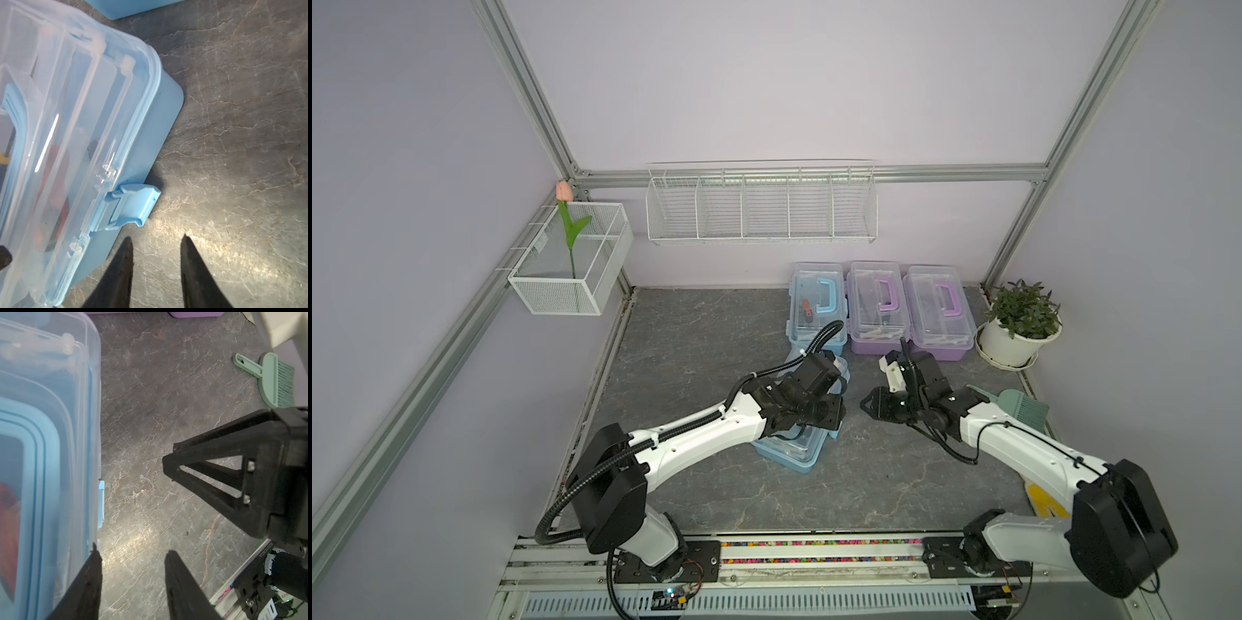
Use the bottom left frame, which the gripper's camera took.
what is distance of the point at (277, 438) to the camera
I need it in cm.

9.3 centimetres

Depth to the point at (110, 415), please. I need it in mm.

234 millimetres

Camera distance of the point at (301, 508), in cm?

8.9 centimetres

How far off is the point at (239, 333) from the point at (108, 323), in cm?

29.1 centimetres

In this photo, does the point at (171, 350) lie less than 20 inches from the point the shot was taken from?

Yes

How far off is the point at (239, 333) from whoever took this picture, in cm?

39.0 centimetres

